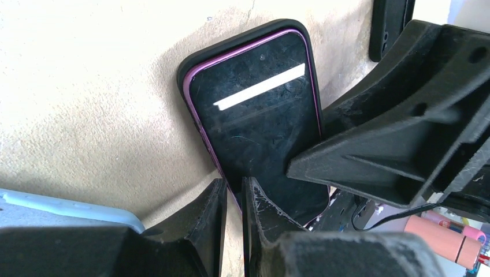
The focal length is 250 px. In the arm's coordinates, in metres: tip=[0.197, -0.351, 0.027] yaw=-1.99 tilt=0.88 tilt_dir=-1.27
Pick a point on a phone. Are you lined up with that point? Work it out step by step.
Phone: pixel (247, 79)
Spot straight below the gripper: (235, 182)
Offset right in the image: about 0.002 m
Offset up in the image: about 0.060 m
Image right, in the arm's axes = (cos(yaw), sin(yaw)) = (cos(-1.99), sin(-1.99)) = (-0.407, -0.913)
Image up, in the arm's axes = (-sin(yaw), cos(yaw)) = (0.913, -0.407)
Move = offset right * image right + offset up * image up = 0.002 * (-0.407, -0.913) + 0.060 * (0.913, -0.407) = (0.054, -0.026) m
New position = tip + move = (0.197, -0.351) + (0.054, -0.026) = (0.251, -0.377) m
Length of the move = sqrt(0.054^2 + (-0.026)^2) = 0.060 m
Lined up (within 0.02 m)? 0.060 >= 0.02, so no
